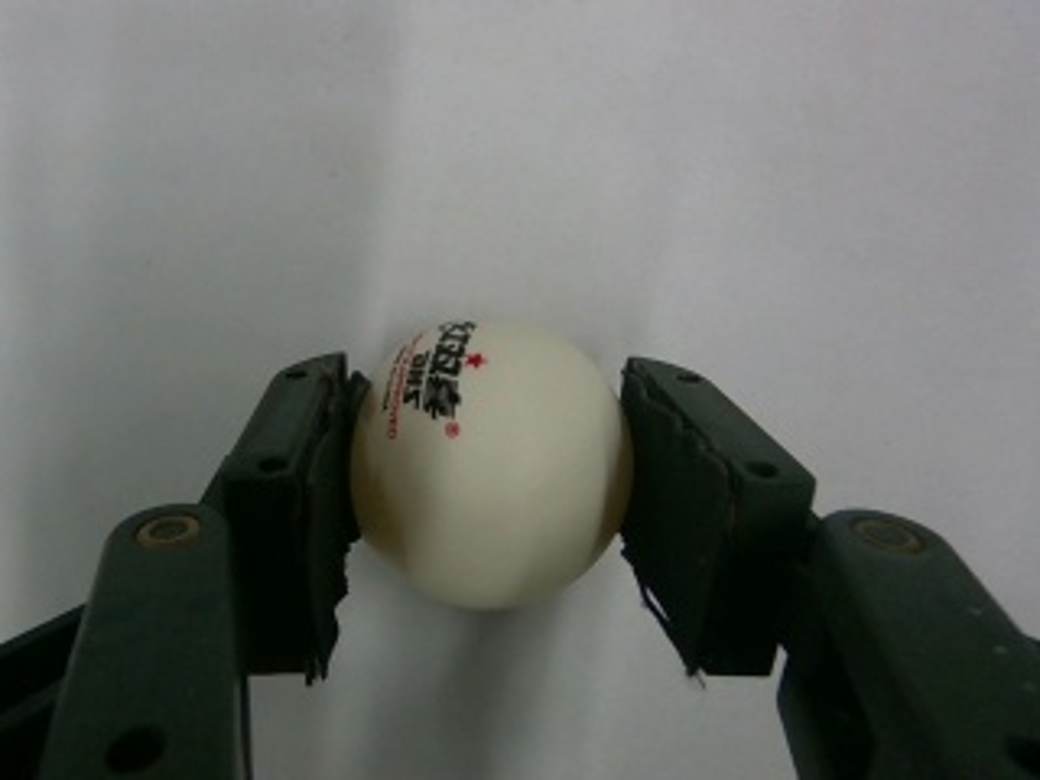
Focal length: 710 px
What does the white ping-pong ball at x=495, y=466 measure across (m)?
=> 0.032
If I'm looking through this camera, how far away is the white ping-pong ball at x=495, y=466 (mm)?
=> 71
